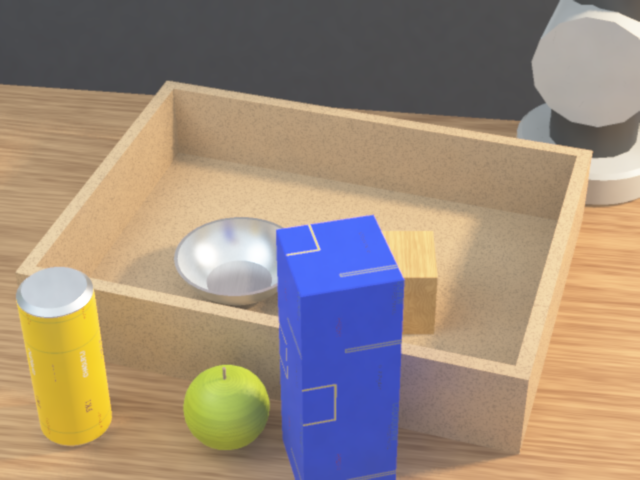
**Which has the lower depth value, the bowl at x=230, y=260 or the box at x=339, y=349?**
the box

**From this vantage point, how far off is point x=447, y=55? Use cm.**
156.1 cm

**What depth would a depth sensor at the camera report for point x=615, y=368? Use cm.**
103.9 cm

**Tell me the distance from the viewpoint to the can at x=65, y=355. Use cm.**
91.6 cm

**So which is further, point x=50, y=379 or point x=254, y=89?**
point x=254, y=89

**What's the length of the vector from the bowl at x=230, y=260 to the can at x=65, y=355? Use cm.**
25.0 cm

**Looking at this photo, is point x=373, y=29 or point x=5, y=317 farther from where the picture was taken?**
point x=373, y=29

